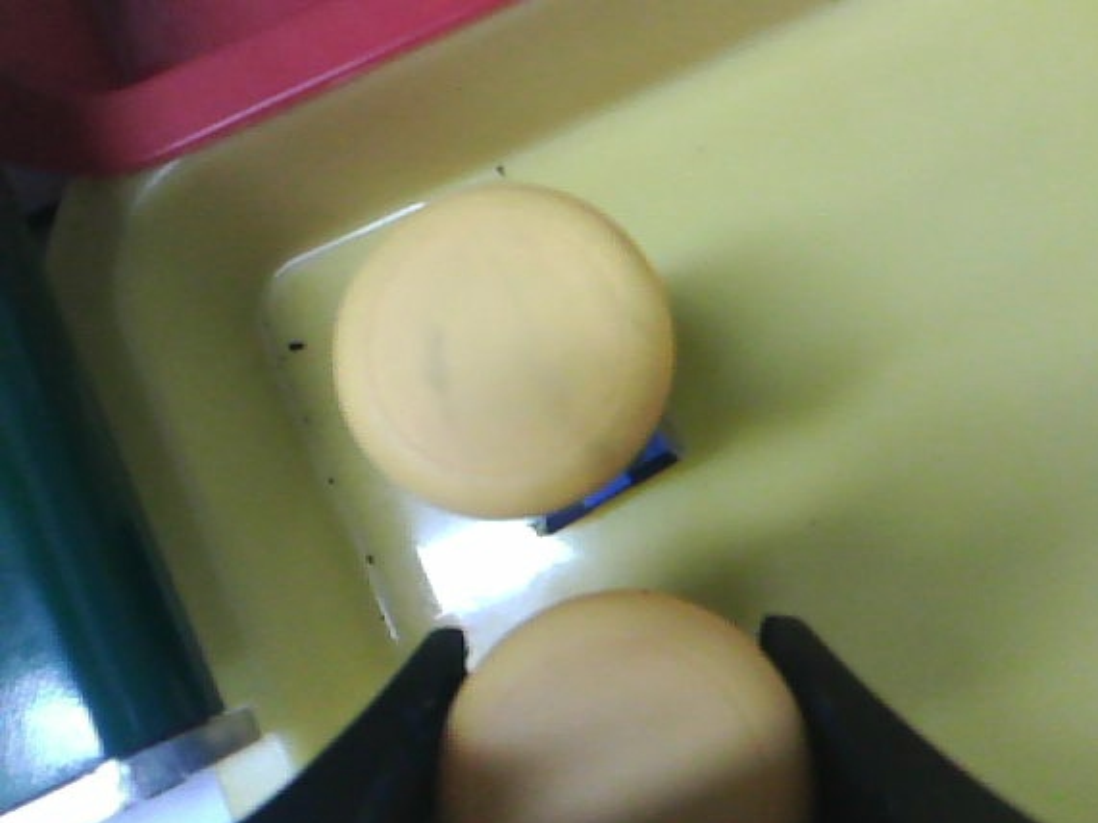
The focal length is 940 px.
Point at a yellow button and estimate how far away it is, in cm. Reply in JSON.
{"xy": [506, 345], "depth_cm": 10.2}
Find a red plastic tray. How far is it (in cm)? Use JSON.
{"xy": [100, 56], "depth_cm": 18.4}
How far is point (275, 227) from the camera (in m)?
0.176
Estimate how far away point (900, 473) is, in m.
0.172
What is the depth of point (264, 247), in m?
0.176
